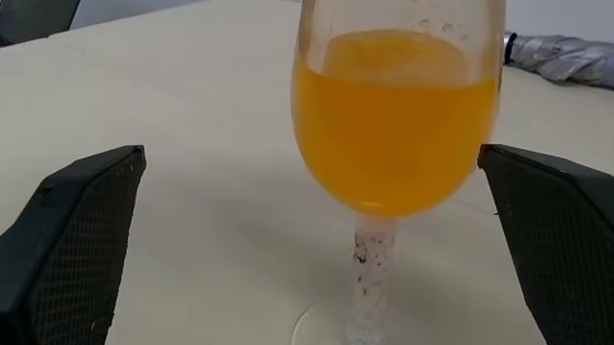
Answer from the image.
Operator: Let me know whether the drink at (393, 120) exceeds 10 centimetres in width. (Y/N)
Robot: N
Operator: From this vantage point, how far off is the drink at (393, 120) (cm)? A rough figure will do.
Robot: 15
